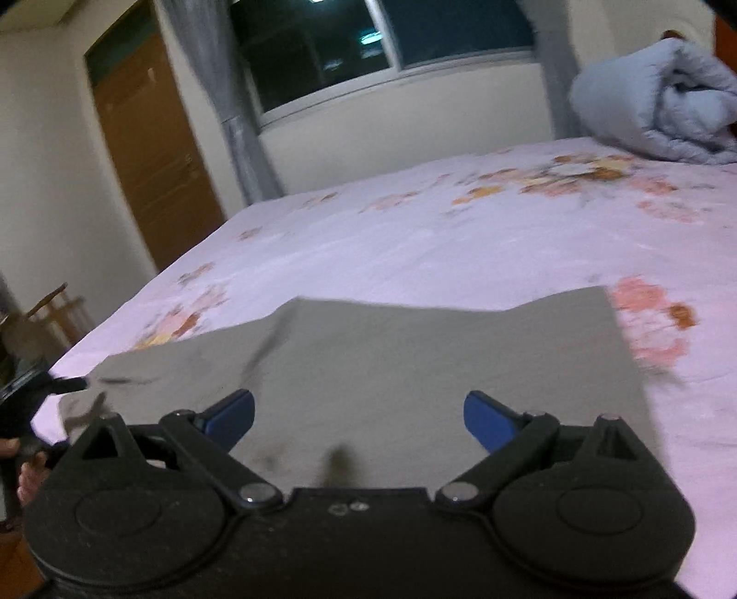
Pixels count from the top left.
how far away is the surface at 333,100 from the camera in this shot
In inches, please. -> Somewhere near 61.0 inches.
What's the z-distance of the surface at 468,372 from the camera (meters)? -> It's 0.224 meters away.
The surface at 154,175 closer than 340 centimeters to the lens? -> Yes.
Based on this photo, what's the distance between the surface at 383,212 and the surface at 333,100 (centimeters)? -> 130.4 centimeters
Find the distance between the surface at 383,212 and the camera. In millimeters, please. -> The depth is 659 millimeters.
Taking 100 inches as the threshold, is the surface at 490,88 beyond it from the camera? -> No.
